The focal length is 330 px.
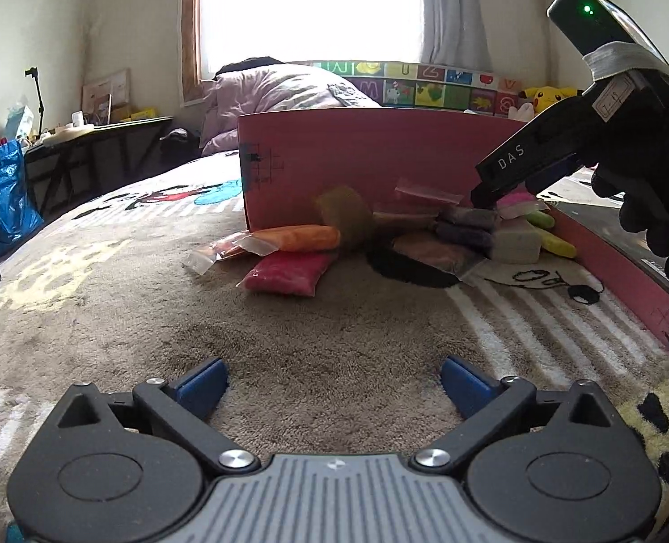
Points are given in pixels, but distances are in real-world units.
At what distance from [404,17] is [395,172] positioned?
73.62 inches

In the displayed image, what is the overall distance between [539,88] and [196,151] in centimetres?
198.8

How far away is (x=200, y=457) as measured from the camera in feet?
0.197

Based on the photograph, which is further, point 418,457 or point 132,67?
point 132,67

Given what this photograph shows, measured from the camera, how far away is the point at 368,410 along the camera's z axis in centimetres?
12.3

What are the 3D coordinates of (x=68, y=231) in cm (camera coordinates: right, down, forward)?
(-38.4, -6.0, 36.9)

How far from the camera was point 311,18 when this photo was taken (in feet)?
4.951

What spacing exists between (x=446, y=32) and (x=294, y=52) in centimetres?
86.7

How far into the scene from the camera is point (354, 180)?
0.870 ft

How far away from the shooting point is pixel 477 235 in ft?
0.753

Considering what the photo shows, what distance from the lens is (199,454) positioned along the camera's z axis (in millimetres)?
61

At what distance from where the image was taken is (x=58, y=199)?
1409mm

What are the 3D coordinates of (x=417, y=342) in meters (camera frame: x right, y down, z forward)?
(0.041, 0.035, 0.159)

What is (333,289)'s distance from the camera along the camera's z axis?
205mm

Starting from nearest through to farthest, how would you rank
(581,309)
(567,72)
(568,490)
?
(568,490)
(581,309)
(567,72)

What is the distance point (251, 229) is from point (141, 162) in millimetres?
1892

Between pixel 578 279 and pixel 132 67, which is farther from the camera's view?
pixel 132 67

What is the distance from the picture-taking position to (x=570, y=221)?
243 millimetres

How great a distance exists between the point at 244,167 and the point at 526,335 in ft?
0.772

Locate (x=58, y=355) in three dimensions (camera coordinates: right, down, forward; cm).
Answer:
(-16.1, 4.8, 14.1)

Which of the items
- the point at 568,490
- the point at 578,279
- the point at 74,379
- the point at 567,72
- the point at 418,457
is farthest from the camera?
the point at 567,72

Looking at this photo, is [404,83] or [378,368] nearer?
[378,368]

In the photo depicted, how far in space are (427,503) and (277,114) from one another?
0.260m
